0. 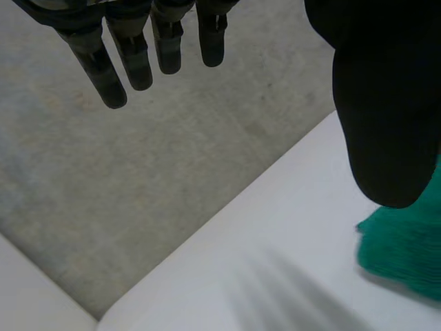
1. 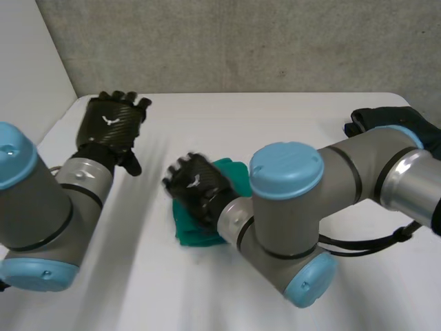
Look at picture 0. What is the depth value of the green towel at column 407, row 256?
Roughly 21.7 centimeters.
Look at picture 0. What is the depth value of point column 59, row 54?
Roughly 58.7 centimeters.
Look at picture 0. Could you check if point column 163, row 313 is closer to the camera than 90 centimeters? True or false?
True.
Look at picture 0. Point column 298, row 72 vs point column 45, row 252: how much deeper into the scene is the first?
Roughly 10.7 centimeters.
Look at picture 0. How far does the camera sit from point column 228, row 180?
Roughly 70.1 centimeters.
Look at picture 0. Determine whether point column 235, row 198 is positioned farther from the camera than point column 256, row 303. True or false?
True.
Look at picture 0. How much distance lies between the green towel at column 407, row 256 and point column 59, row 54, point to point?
Roughly 70.4 centimeters.
